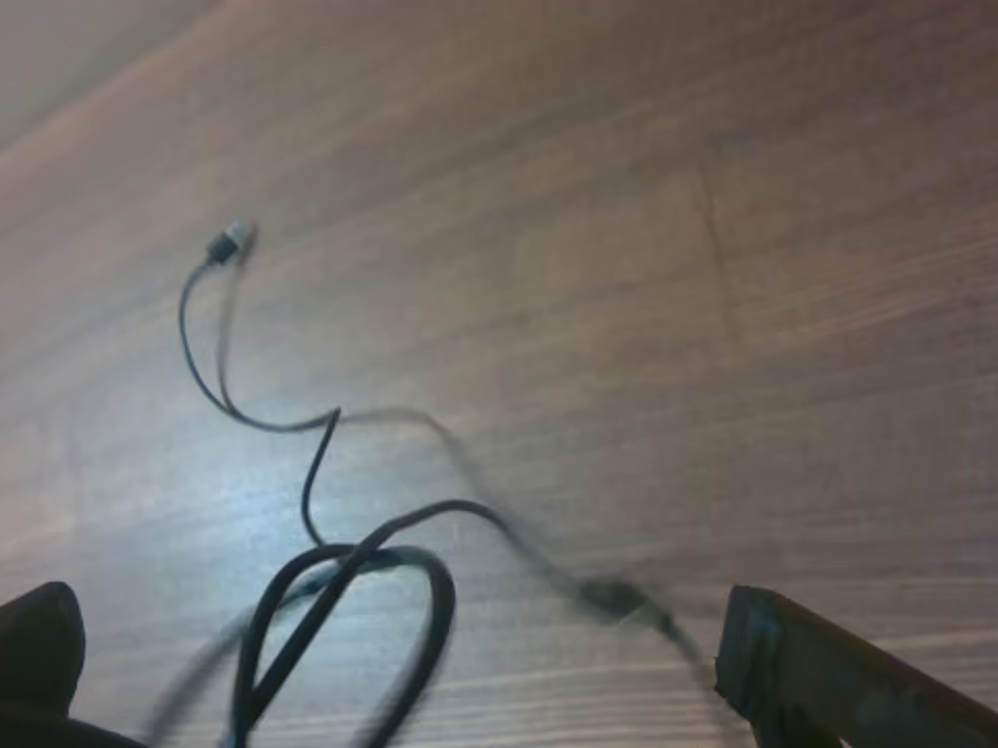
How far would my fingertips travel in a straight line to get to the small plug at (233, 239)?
Distance is 40.7 cm.

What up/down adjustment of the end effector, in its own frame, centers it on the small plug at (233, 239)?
It's 3.8 cm down in the gripper's frame.

